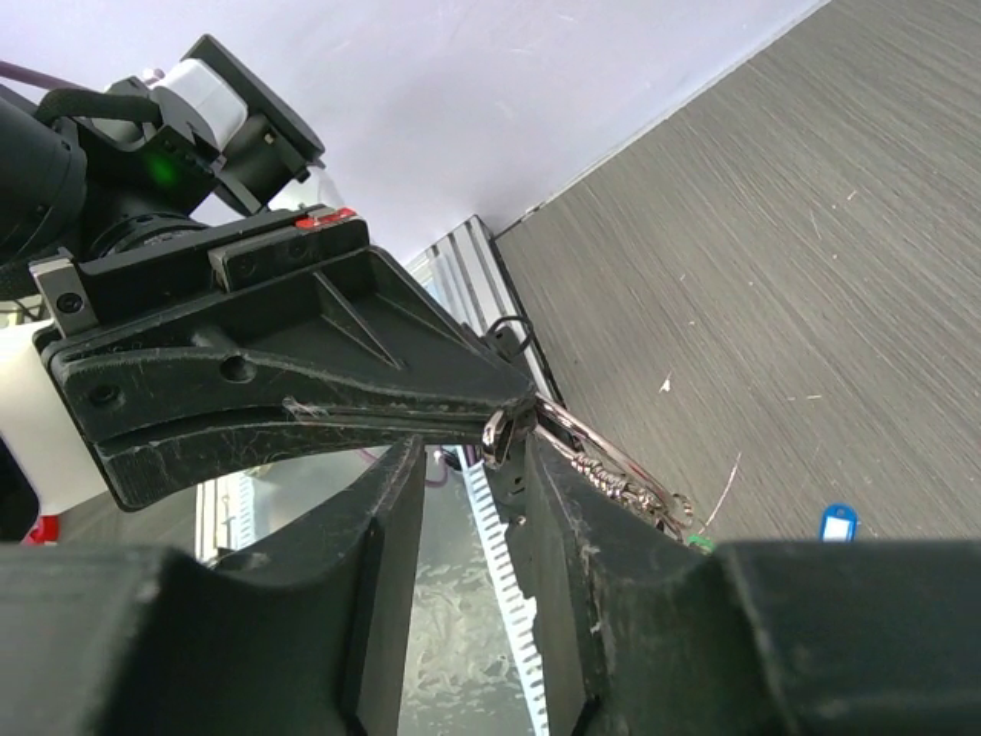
Q: Compute the depth of the blue-tagged key near (839, 520) in camera coordinates. Use mm.
A: Depth: 452 mm.
Q: lateral offset of the blue-tagged key near (839, 520) from the gripper fingers, in mm?
A: I'd say 273 mm right.
